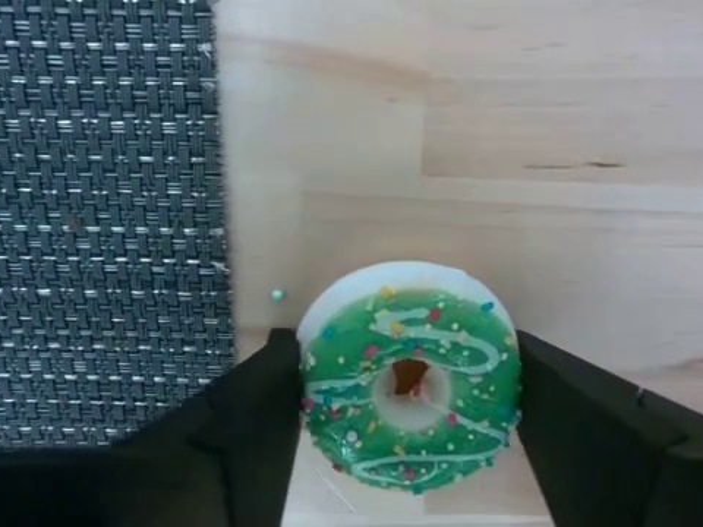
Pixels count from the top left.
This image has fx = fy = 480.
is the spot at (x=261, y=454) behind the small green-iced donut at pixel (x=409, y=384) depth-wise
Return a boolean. False
